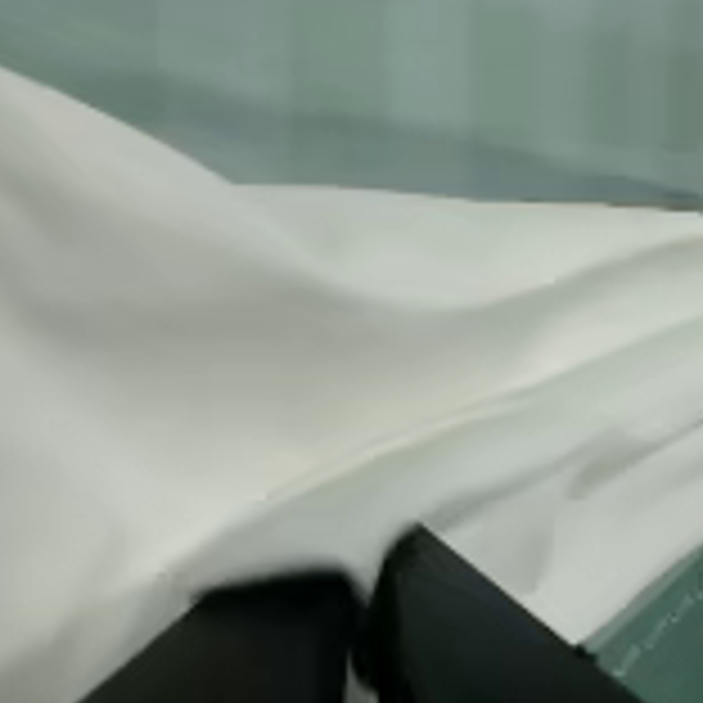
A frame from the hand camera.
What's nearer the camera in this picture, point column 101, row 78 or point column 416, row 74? point column 101, row 78
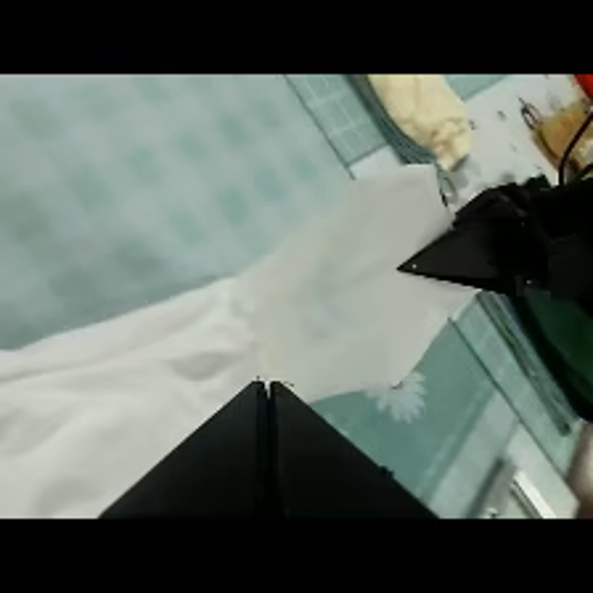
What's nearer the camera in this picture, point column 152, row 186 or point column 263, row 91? point column 152, row 186
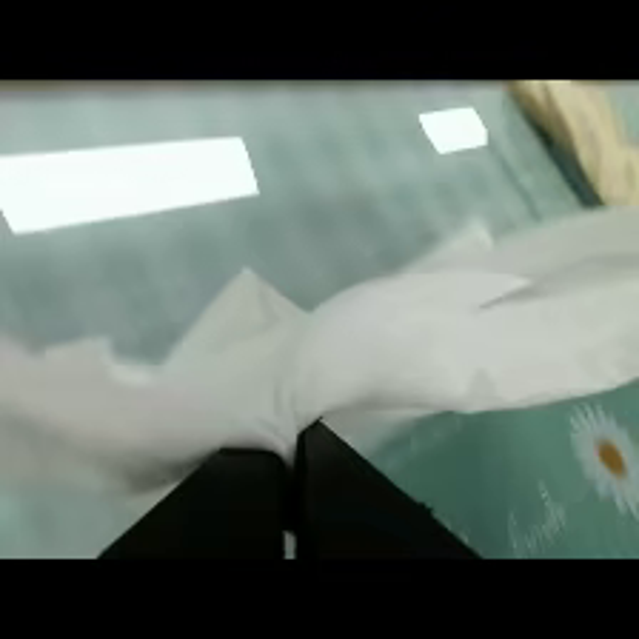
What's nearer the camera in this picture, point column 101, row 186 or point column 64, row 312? point column 64, row 312
